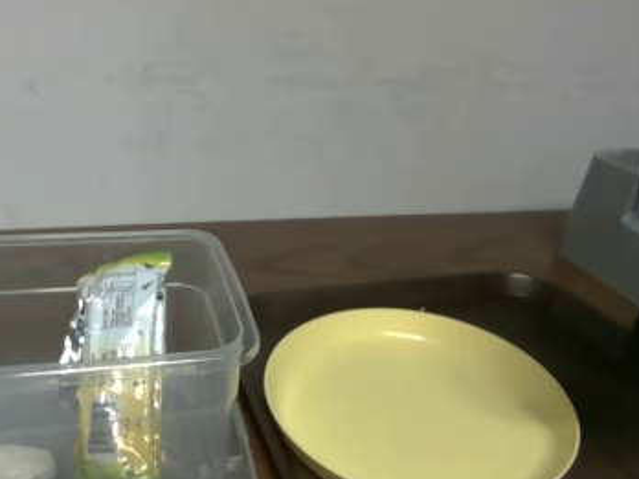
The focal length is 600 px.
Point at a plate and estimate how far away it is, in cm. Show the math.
Pixel: (426, 417)
Endpoints: (266, 375), (574, 452)
Size in the image = √((574 − 266)² + (452 − 375)²) = 317 px
True size ≈ 18.0 cm
Distance from the camera = focal length × true size ÷ size in the image = 600 × 18.0 ÷ 317 = 34.1 cm
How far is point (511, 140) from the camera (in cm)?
63.9
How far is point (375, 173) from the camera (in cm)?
62.6
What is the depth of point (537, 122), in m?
0.634
